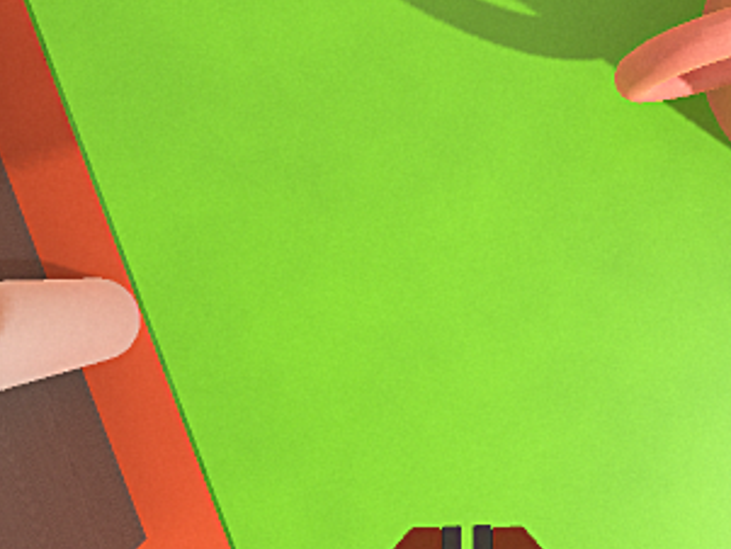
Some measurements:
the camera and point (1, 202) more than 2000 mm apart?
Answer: no
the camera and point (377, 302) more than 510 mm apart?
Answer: no
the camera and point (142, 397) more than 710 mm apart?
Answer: yes
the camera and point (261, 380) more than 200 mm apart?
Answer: yes
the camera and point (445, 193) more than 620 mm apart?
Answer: no
